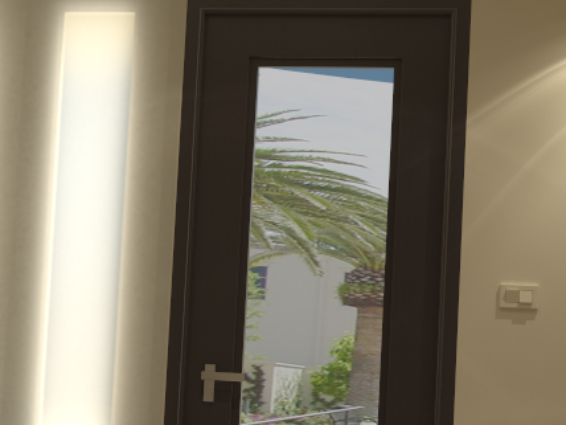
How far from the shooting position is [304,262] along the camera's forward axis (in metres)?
4.12

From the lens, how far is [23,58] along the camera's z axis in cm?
435

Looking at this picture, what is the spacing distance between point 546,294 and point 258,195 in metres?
1.07

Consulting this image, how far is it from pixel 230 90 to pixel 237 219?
46 cm

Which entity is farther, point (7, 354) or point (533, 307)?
point (7, 354)

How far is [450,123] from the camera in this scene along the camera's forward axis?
401 centimetres

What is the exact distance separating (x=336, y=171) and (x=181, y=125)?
58 centimetres

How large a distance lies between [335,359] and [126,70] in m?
1.27

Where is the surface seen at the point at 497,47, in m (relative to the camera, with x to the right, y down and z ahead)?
(0.73, -0.56, 4.02)

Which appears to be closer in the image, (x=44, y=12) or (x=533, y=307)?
(x=533, y=307)

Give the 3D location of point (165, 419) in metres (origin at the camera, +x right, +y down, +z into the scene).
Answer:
(-0.41, 0.72, 4.10)

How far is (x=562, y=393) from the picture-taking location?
3.83 m

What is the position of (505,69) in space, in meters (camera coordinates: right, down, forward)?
(0.76, -0.49, 4.00)

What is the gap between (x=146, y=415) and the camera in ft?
13.4

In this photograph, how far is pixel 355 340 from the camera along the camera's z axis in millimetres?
4050

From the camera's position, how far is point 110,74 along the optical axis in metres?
4.27

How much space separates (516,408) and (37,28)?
2.18 metres

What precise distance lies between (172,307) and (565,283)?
4.47 feet

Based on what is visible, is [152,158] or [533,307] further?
[152,158]

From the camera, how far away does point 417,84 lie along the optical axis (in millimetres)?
4083

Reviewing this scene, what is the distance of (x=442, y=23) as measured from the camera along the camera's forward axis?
4091 millimetres
